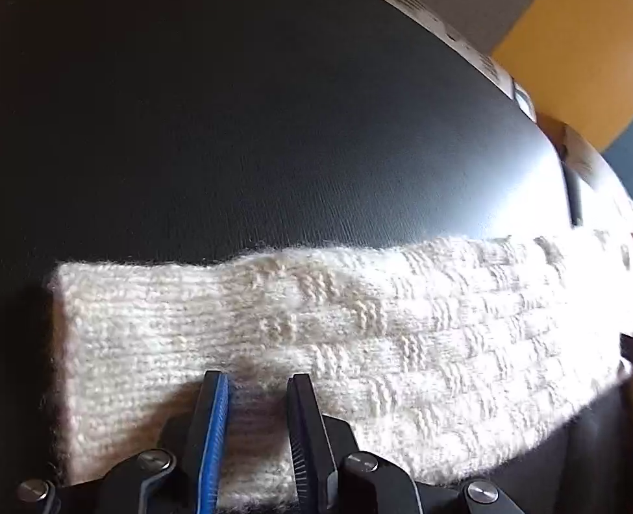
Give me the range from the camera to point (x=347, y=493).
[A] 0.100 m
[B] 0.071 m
[B]
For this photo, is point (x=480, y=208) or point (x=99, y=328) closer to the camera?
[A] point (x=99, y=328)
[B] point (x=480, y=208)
[A]
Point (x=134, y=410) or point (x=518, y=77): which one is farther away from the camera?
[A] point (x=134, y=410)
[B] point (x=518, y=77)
[B]
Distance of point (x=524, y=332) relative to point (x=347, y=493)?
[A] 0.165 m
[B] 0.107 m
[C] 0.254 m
[A]
